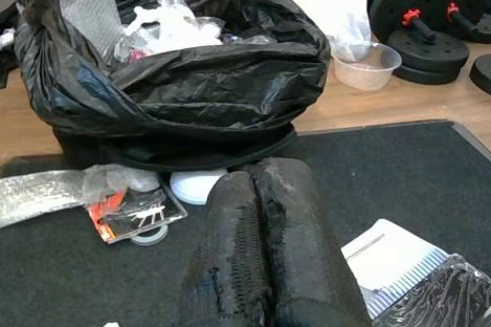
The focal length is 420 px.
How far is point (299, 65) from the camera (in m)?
0.715
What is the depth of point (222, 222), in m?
0.071
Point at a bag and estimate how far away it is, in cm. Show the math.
Position in the image: (197, 108)
Endpoints: (21, 70), (325, 40)
Span in the image = √((325 − 21)² + (70 − 40)²) = 305 px
True span ≈ 48.3 cm
Depth = focal length × true span / span in the image = 420 × 48.3 / 305 = 66.5 cm
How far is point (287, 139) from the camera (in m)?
0.739
